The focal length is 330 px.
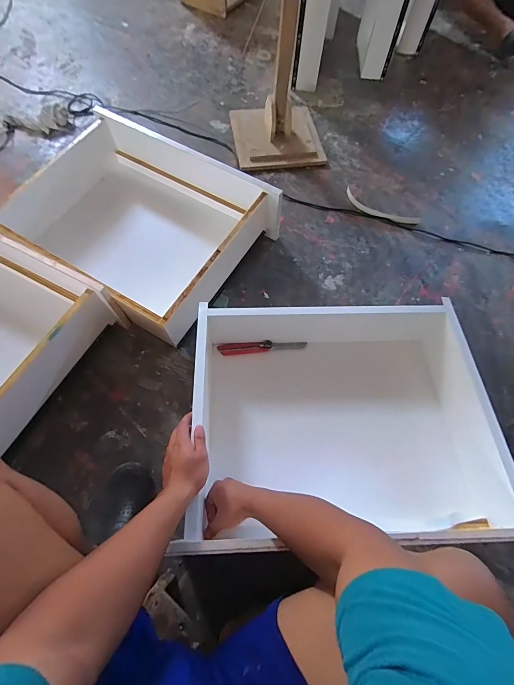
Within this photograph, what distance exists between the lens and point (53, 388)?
781mm

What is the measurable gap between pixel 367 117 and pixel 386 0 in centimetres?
41.3

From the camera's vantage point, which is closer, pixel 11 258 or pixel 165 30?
pixel 11 258

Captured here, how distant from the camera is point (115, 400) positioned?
818 millimetres

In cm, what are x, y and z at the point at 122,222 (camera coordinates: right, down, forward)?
(-47.1, -42.0, 116.6)

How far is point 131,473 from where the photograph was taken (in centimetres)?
70.4

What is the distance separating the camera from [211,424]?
0.844 meters

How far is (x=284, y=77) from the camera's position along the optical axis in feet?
3.622

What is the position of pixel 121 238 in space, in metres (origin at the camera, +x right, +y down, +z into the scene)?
(-0.475, -0.365, 1.170)

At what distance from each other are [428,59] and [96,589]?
221.9 centimetres

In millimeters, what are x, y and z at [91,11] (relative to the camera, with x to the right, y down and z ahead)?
(-830, -1661, 1670)

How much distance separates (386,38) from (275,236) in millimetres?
1049

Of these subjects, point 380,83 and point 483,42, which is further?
point 483,42

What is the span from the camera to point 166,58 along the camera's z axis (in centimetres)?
147.5

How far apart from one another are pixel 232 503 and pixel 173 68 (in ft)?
5.684

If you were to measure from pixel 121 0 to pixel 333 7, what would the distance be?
100.9cm

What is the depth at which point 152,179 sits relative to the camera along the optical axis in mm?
1135

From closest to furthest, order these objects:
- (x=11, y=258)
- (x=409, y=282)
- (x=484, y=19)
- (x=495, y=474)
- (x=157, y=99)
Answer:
(x=495, y=474) → (x=11, y=258) → (x=409, y=282) → (x=157, y=99) → (x=484, y=19)

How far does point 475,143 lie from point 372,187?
0.525 m

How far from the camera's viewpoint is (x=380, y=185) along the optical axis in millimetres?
1154

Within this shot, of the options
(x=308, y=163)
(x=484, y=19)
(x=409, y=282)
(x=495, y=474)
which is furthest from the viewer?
(x=484, y=19)

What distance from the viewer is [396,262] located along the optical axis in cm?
103.7

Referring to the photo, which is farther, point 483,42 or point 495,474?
point 483,42
